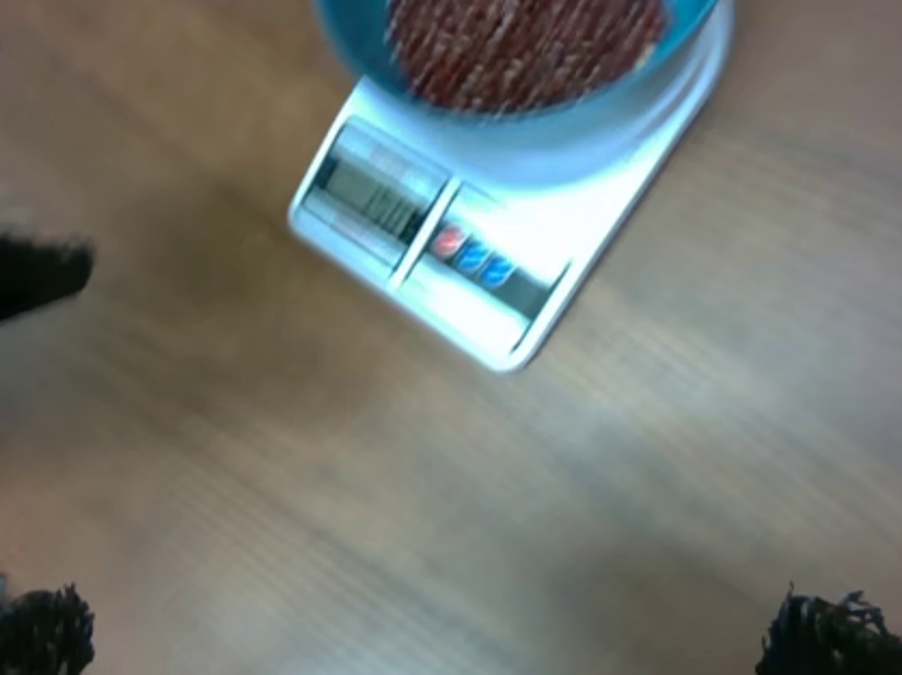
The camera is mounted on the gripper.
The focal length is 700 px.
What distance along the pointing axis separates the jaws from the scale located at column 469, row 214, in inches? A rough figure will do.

11

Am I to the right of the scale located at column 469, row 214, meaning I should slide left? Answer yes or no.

no

